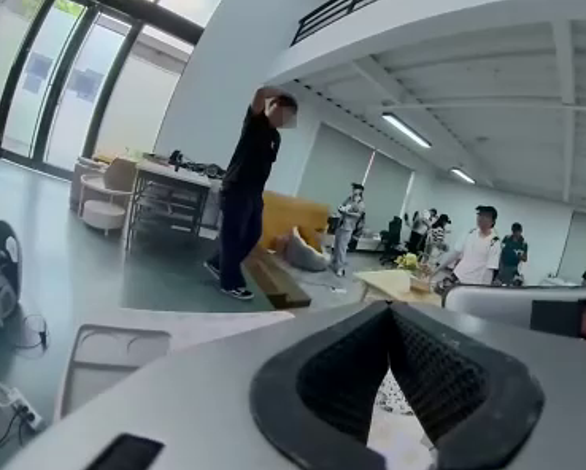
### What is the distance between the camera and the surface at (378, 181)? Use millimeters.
5022 millimeters

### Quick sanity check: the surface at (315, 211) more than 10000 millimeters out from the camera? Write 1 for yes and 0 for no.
0

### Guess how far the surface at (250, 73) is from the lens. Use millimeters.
3293 millimeters

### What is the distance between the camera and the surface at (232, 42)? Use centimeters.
301.6 centimeters

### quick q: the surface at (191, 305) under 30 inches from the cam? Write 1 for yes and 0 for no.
0

